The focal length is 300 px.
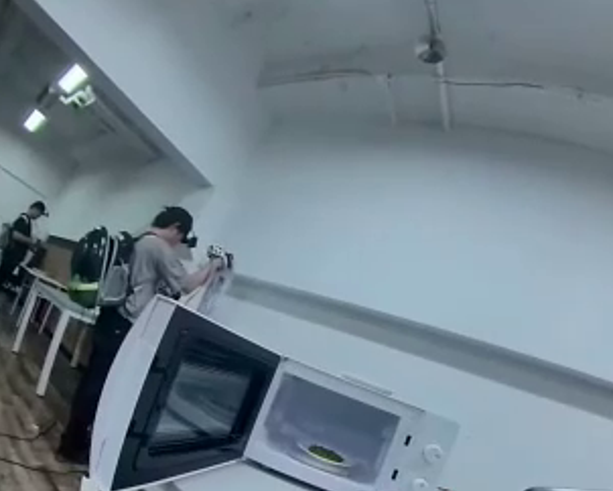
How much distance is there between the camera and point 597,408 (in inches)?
37.77

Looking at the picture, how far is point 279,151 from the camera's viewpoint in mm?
2887

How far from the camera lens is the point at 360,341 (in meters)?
1.713

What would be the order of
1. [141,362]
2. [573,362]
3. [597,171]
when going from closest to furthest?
[141,362] < [573,362] < [597,171]

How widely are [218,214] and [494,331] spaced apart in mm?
2283

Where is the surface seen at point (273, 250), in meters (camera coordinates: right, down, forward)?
(-0.238, 0.033, 2.259)

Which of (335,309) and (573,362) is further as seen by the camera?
(335,309)

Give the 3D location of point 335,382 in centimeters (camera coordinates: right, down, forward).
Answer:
(5.6, 28.1, 58.8)

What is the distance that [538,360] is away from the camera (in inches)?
46.52

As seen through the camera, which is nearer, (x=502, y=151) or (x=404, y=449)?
(x=404, y=449)

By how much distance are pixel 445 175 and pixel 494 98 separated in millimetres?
662

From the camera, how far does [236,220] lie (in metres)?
2.609

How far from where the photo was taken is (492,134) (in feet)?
6.830

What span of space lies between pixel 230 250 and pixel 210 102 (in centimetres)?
122.5

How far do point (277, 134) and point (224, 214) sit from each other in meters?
0.930

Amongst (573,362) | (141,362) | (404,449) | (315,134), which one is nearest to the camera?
(141,362)

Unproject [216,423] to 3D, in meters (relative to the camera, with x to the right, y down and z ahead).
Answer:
(-0.165, 0.289, 0.459)

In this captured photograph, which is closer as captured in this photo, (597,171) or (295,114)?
(597,171)

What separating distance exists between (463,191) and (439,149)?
0.456 m

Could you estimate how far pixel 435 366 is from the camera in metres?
1.452

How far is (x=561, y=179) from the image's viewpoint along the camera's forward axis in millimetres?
1671

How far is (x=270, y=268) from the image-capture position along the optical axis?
2.175 meters

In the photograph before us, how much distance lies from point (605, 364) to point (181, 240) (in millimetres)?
2445
